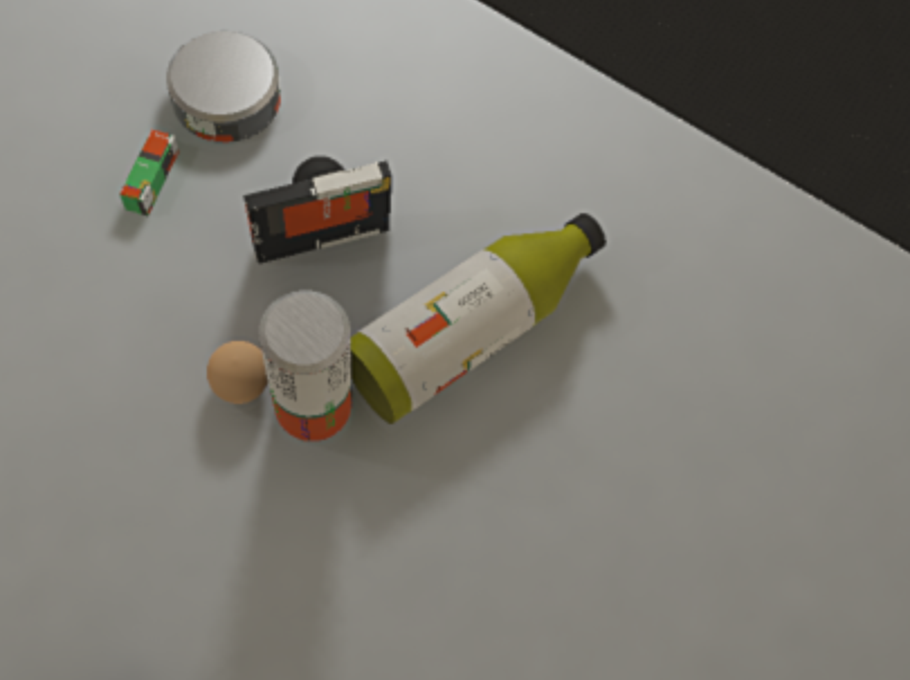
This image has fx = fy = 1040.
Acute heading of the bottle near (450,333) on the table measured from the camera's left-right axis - 38 deg
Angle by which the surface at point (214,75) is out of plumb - 90 deg
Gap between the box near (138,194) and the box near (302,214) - 83 millimeters
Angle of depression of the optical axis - 66 deg
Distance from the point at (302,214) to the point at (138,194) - 130 millimeters
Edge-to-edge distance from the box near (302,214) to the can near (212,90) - 92 millimeters
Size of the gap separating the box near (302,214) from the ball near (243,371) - 73 millimeters
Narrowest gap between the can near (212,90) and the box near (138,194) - 18 millimeters
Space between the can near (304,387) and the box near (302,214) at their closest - 92 millimeters
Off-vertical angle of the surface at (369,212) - 0 deg
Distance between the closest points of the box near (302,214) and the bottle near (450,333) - 66 millimeters
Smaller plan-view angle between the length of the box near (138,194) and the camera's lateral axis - 74 deg
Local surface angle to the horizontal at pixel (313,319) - 0 deg
